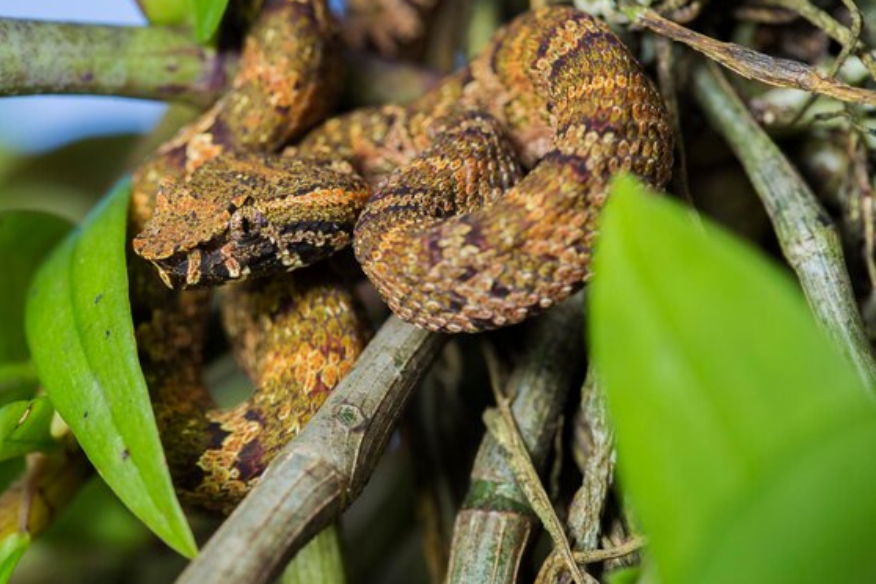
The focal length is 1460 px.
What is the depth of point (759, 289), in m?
0.155
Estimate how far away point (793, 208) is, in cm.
23.7
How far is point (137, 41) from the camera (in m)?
0.270
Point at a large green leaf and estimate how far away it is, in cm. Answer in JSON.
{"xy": [102, 365], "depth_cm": 22.6}
